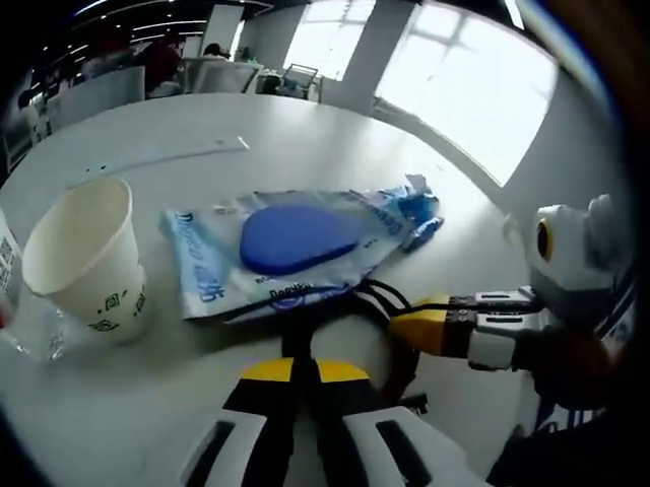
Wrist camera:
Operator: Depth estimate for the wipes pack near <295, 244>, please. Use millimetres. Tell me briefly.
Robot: Seen from the camera, the wipes pack near <295, 244> lies at a depth of 177 mm.
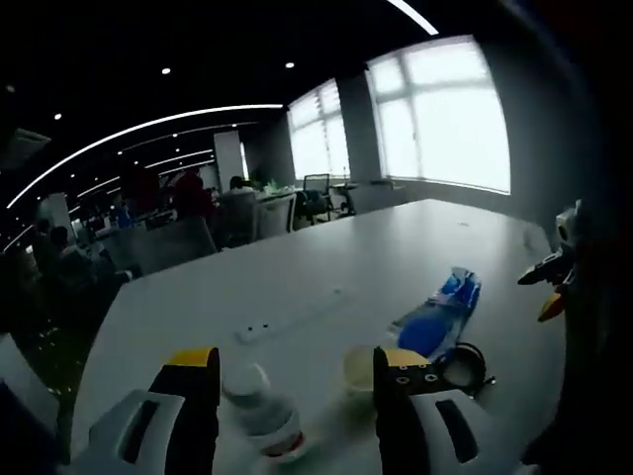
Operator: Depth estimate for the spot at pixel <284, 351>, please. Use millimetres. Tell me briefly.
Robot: Seen from the camera, the spot at pixel <284, 351> lies at a depth of 358 mm.
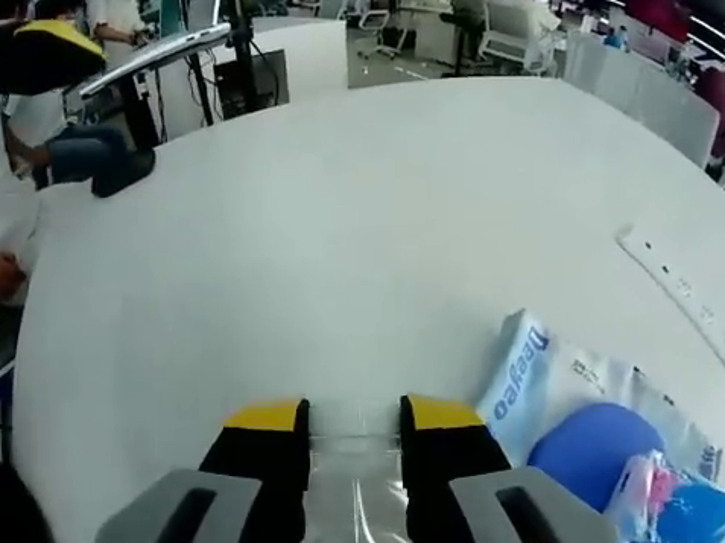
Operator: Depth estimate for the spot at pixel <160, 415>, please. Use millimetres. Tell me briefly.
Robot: Seen from the camera, the spot at pixel <160, 415> lies at a depth of 156 mm.
